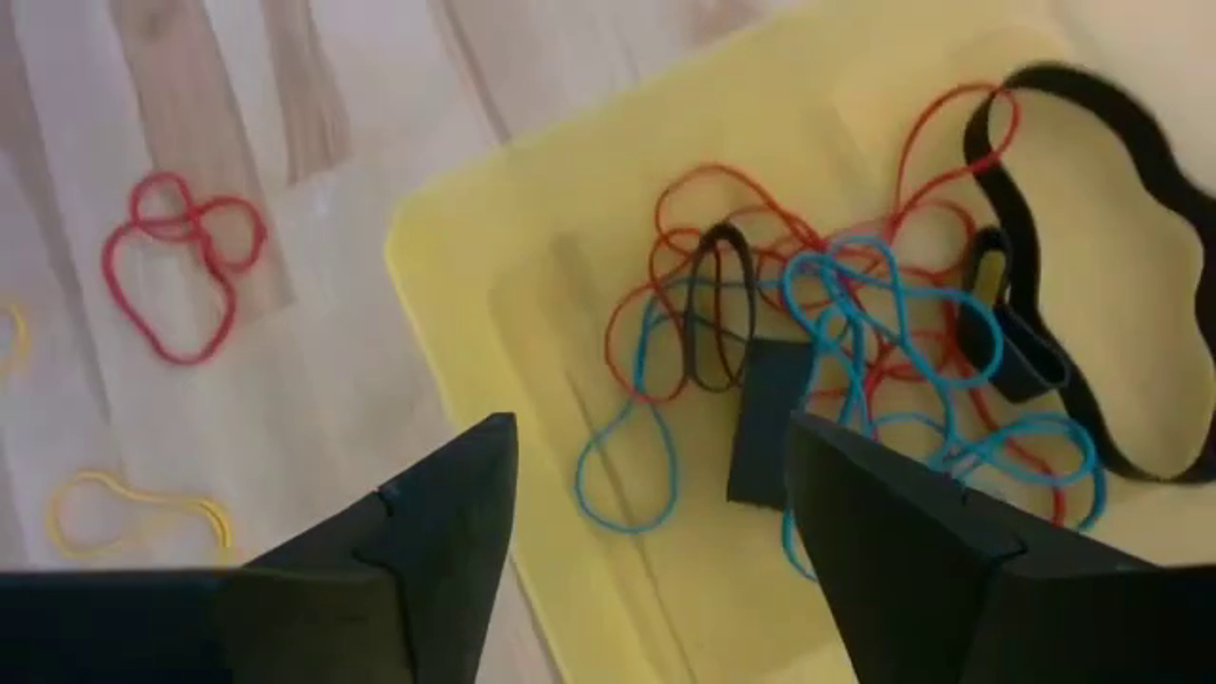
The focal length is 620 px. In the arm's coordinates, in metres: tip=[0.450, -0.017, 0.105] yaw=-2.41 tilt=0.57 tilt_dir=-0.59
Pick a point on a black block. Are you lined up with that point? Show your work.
Black block: at (764, 428)
Going straight down, the gripper lands at: (686, 453)
Gap right in the picture ≈ 0.026 m
Gap up in the picture ≈ 0.008 m
Picture right, in the arm's axes = (cos(yaw), sin(yaw)) = (cos(-2.41), sin(-2.41)) = (-0.744, -0.668)
Picture up, in the arm's axes = (-sin(yaw), cos(yaw)) = (0.668, -0.744)
Move = gap right × picture right + gap up × picture up = 0.026 × (-0.744, -0.668) + 0.008 × (0.668, -0.744) = (-0.014, -0.023) m
Goal = tip + move = (0.450, -0.017) + (-0.014, -0.023) = (0.436, -0.040) m
Distance to move = √((-0.014)² + (-0.023)²) = 0.027 m
Lined up (within 0.02 m)? 0.027 ≥ 0.02, so no
